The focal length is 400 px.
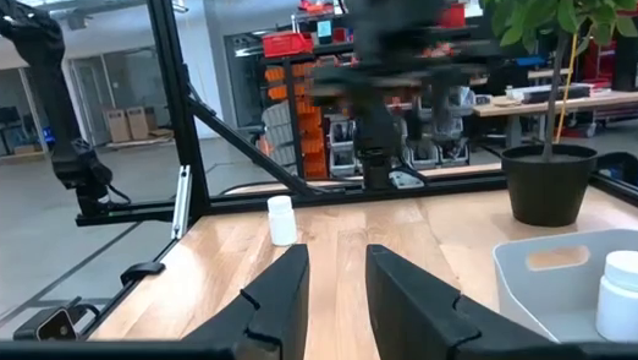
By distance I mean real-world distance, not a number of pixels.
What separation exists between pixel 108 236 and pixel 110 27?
2.95m

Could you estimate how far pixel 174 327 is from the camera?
0.42m

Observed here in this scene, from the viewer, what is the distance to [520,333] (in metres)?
0.06

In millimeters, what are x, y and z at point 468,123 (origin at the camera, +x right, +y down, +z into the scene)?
(868, -330, 2376)

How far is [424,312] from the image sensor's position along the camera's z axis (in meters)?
0.07

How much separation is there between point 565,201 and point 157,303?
557 mm

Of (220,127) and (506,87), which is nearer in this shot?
(220,127)

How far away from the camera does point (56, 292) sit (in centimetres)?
229.7

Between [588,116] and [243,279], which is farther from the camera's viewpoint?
[588,116]

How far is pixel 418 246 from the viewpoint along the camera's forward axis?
21.88 inches

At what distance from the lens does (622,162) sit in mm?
727

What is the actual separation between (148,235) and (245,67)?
2.70 metres

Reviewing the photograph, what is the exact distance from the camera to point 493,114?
2283 millimetres

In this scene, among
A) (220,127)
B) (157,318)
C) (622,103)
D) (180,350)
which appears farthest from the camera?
(622,103)

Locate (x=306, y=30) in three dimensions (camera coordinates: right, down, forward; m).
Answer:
(-0.114, -1.235, 3.302)

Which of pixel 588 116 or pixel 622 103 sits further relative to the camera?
pixel 588 116

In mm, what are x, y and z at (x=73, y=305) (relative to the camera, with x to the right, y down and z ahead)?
(-273, 139, 417)

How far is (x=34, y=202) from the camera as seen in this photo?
171.90 inches

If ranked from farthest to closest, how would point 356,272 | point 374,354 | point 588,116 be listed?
point 588,116
point 356,272
point 374,354

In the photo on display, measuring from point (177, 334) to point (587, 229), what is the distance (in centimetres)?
54.3

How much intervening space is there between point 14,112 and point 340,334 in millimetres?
5776

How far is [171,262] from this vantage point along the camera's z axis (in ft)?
1.93

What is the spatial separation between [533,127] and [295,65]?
1.58m
